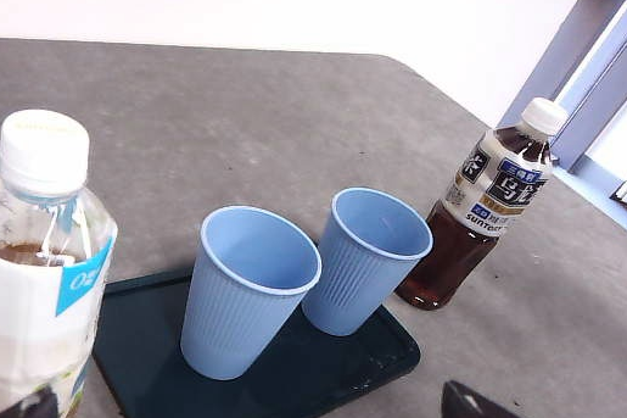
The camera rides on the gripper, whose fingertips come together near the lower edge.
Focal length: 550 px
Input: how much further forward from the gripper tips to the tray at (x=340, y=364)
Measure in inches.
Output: Around 11.5 inches
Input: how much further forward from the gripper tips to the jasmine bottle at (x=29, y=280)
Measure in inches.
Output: Around 3.4 inches
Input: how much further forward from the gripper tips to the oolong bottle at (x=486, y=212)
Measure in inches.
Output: Around 13.4 inches
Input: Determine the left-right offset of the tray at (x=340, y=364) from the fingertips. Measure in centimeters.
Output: 7.2 centimeters to the right
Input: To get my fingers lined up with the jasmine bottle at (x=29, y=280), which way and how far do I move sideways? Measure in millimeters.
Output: 83 millimeters to the left
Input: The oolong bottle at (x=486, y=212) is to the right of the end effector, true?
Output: Yes
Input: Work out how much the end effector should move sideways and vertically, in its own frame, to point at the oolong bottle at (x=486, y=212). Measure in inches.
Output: 7.6 inches to the right, 1.8 inches down
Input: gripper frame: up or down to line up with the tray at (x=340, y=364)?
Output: Down
